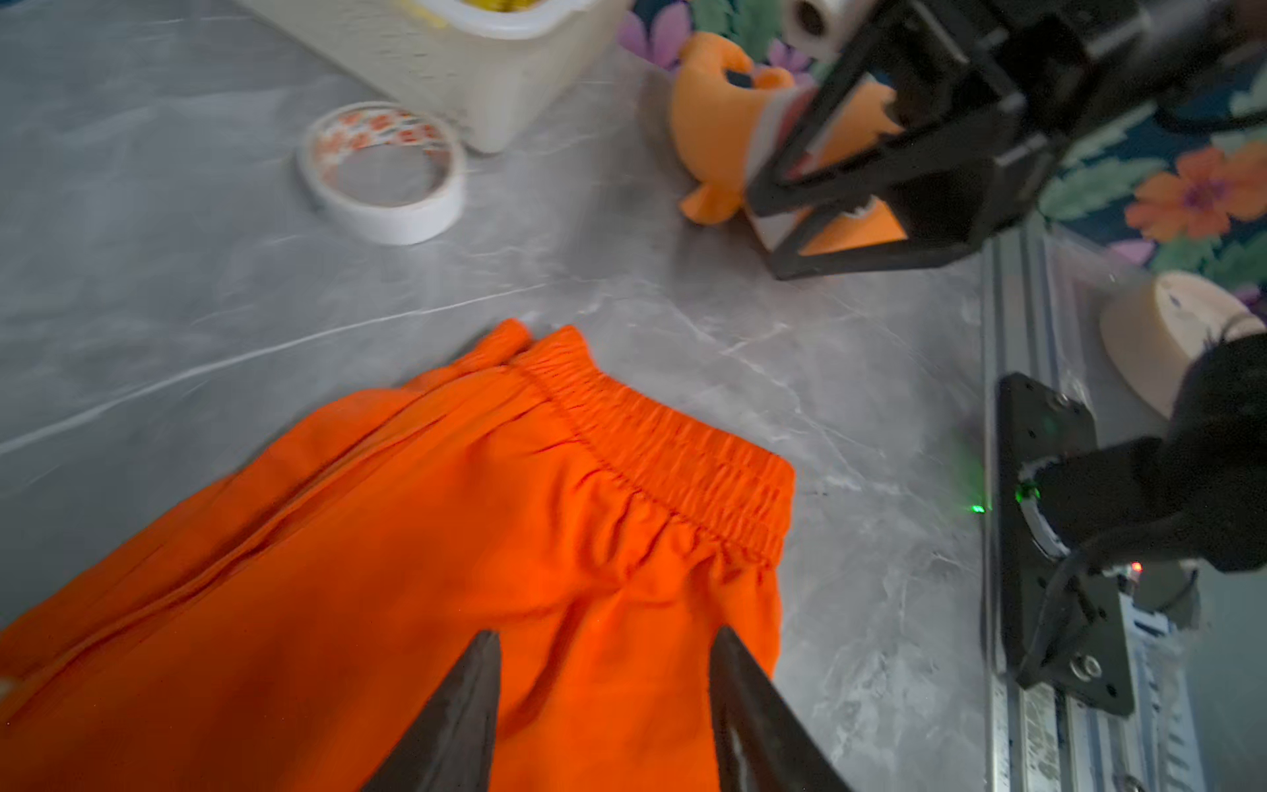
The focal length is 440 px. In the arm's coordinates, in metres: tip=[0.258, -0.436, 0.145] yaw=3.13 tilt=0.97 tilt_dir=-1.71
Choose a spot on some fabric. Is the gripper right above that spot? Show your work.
Fabric: pixel (503, 496)
Where the gripper would land: (555, 656)
Offset right in the picture ~ -0.028 m
Offset up in the picture ~ 0.063 m
Picture right, in the arm's axes = (cos(yaw), sin(yaw)) = (cos(3.13), sin(3.13)) = (-1.000, 0.012)
Picture up, in the arm's axes = (-sin(yaw), cos(yaw)) = (-0.012, -1.000)
Move = offset right * picture right + offset up * picture up = -0.028 * (-1.000, 0.012) + 0.063 * (-0.012, -1.000) = (0.027, -0.063) m
New position = tip + move = (0.258, -0.436) + (0.027, -0.063) = (0.285, -0.499) m
Length of the move = sqrt(0.027**2 + (-0.063)**2) = 0.069 m
Lined up (within 0.02 m)? 0.069 >= 0.02, so no
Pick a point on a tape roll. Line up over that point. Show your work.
Tape roll: pixel (363, 125)
Where the gripper would land: (555, 656)
Offset right in the picture ~ -0.139 m
Offset up in the picture ~ 0.284 m
Picture right, in the arm's axes = (cos(yaw), sin(yaw)) = (cos(3.13), sin(3.13)) = (-1.000, 0.012)
Picture up, in the arm's axes = (-sin(yaw), cos(yaw)) = (-0.012, -1.000)
Move = offset right * picture right + offset up * picture up = -0.139 * (-1.000, 0.012) + 0.284 * (-0.012, -1.000) = (0.136, -0.286) m
New position = tip + move = (0.258, -0.436) + (0.136, -0.286) = (0.394, -0.722) m
Length of the move = sqrt(0.136**2 + (-0.286)**2) = 0.317 m
Lined up already (within 0.02 m)? 0.317 >= 0.02, so no
